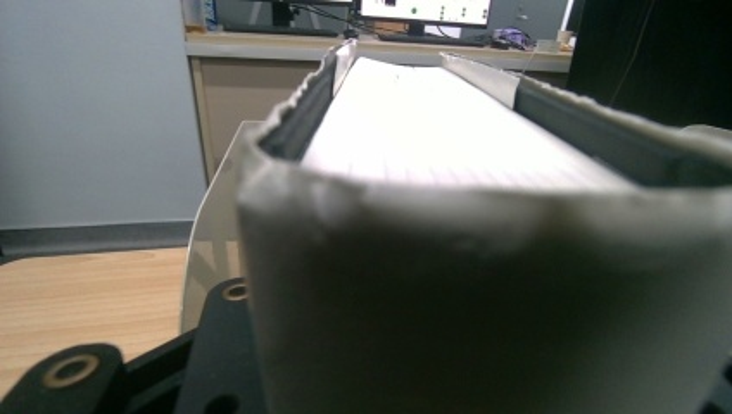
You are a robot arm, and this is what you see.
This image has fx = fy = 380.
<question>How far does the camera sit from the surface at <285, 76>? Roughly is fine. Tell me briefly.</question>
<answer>That's 1.2 m.</answer>
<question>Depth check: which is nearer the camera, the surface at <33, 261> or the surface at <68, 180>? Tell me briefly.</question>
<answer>It's the surface at <33, 261>.</answer>
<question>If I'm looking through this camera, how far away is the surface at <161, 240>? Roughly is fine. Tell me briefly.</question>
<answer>About 1.4 m.</answer>
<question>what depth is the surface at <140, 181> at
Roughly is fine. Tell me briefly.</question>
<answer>It's roughly 1.3 m from the lens.</answer>
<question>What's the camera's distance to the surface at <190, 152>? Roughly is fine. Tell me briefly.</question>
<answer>It's roughly 1.3 m from the lens.</answer>
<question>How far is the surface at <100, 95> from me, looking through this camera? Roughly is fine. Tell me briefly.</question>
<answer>About 1.1 m.</answer>
